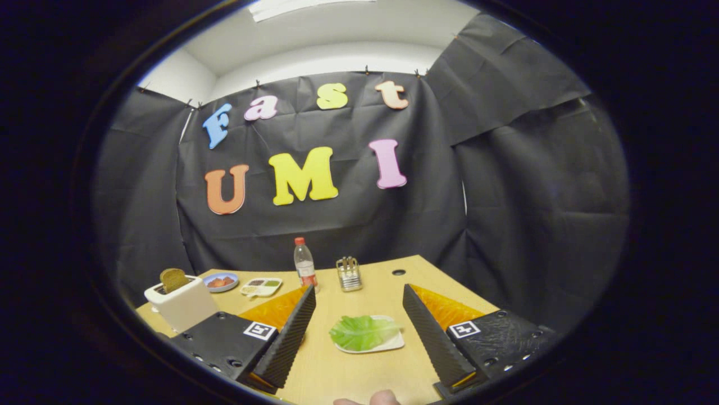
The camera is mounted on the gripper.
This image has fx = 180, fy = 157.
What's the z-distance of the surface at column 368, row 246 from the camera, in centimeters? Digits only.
95.6
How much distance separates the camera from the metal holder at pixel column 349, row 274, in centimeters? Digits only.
55.5
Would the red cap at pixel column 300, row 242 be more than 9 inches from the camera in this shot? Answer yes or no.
Yes
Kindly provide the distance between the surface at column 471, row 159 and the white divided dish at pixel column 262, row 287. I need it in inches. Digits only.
46.7
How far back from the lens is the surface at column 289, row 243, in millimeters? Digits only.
874
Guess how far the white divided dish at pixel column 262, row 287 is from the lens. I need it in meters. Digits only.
0.543
